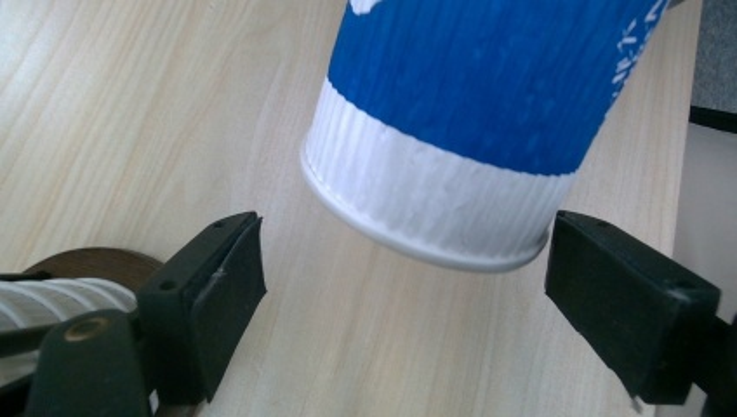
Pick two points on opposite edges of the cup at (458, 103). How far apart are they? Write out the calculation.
Real span ≈ 5.7 cm
Endpoints: (330, 64), (589, 144)
Span in pixels = sqrt((589 - 330)^2 + (144 - 64)^2) = 271 px
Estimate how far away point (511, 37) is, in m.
0.064
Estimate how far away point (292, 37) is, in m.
0.216
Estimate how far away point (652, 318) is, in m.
0.064
